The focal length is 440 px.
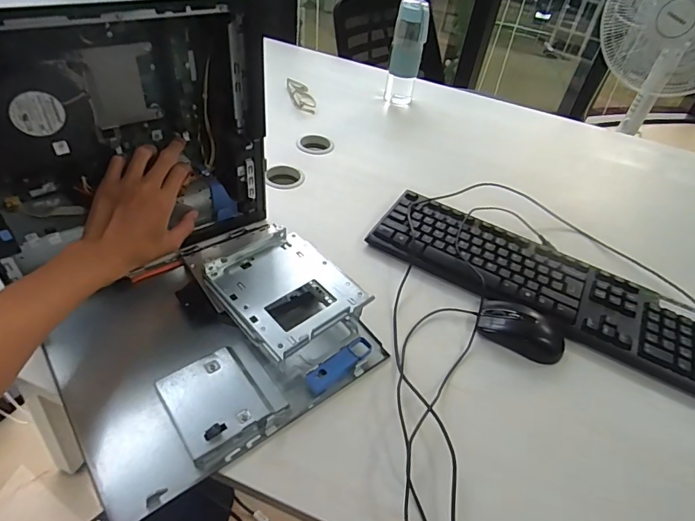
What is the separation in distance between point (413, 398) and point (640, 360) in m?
0.285

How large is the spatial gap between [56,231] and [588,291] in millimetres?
644

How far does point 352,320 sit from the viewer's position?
502 mm

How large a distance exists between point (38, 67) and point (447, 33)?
1.886 m

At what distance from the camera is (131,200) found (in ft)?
1.563

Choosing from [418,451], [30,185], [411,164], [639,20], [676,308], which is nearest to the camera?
[418,451]

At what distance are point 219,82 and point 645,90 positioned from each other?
4.830ft

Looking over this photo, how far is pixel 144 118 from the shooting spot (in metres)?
0.515

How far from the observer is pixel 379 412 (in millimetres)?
448

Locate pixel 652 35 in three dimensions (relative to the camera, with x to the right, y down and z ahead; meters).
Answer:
(0.906, -0.665, 1.263)

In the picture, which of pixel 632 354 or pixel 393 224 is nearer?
pixel 632 354

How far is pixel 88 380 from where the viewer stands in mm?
444

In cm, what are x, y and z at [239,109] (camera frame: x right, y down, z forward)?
(-13.0, -18.3, 53.4)

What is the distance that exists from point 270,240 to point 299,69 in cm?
65.0

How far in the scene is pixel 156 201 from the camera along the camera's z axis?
495 mm

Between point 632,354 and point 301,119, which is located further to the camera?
point 301,119

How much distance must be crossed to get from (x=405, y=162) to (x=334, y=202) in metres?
0.215

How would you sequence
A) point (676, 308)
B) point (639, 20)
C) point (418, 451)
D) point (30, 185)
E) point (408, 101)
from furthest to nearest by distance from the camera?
point (639, 20)
point (408, 101)
point (676, 308)
point (30, 185)
point (418, 451)

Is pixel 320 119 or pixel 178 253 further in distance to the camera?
pixel 320 119

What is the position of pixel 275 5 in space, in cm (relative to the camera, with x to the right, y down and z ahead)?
(-21.1, -75.3, 129.8)

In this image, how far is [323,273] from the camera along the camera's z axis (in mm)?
512

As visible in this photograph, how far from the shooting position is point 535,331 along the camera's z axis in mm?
536

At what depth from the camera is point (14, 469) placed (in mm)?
1038
